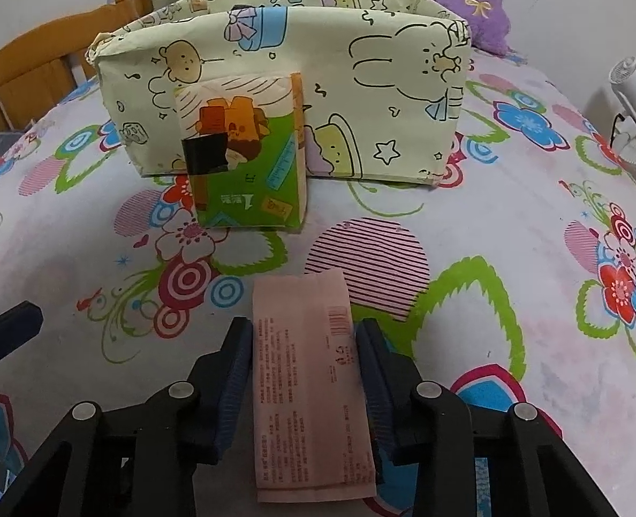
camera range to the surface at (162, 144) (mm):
168
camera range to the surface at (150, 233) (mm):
168
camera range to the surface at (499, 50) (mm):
385
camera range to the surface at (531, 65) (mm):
378
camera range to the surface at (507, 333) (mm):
128
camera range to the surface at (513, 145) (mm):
218
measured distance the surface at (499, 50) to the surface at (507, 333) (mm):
486
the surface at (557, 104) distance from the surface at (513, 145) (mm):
181
